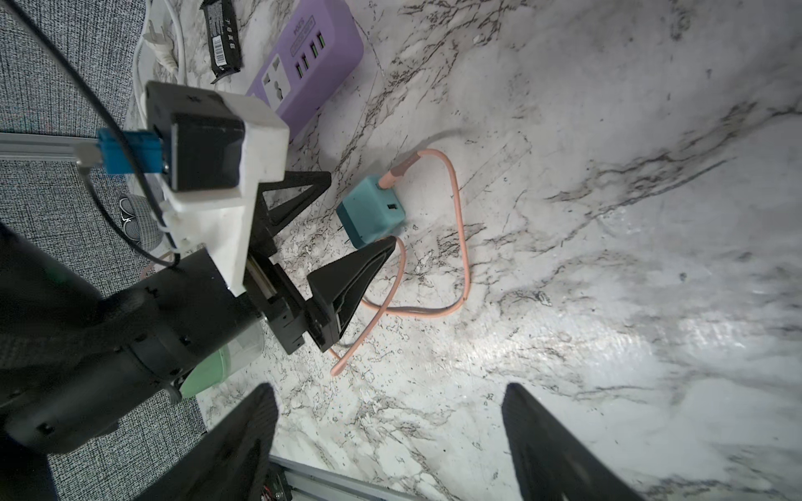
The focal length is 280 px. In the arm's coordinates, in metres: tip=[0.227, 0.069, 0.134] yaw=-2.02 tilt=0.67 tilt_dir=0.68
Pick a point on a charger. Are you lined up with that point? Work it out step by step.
Charger: pixel (371, 213)
Spot straight below the gripper: (500, 290)
Error right in the picture ≈ -0.092 m
Error up in the picture ≈ 0.048 m
Picture right, in the arm's axes = (cos(yaw), sin(yaw)) = (cos(-2.02), sin(-2.02)) = (-0.434, -0.901)
Picture up, in the arm's axes = (-sin(yaw), cos(yaw)) = (0.901, -0.434)
Move = error right × picture right + error up × picture up = -0.092 × (-0.434, -0.901) + 0.048 × (0.901, -0.434) = (0.083, 0.062) m
Goal = tip + move = (0.227, 0.069) + (0.083, 0.062) = (0.310, 0.131) m
Length of the move = √(0.083² + 0.062²) = 0.104 m
Lined up (within 0.02 m)? 0.104 ≥ 0.02, so no
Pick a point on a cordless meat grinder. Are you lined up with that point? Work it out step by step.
Cordless meat grinder: pixel (208, 373)
Spot straight below the gripper: (500, 290)
Error right in the picture ≈ -0.353 m
Error up in the picture ≈ -0.170 m
Picture right, in the arm's axes = (cos(yaw), sin(yaw)) = (cos(-2.02), sin(-2.02)) = (-0.434, -0.901)
Picture up, in the arm's axes = (-sin(yaw), cos(yaw)) = (0.901, -0.434)
Move = error right × picture right + error up × picture up = -0.353 × (-0.434, -0.901) + (-0.170) × (0.901, -0.434) = (0.000, 0.392) m
Goal = tip + move = (0.227, 0.069) + (0.000, 0.392) = (0.227, 0.461) m
Length of the move = √(0.000² + 0.392²) = 0.392 m
Lined up (within 0.02 m)? 0.392 ≥ 0.02, so no
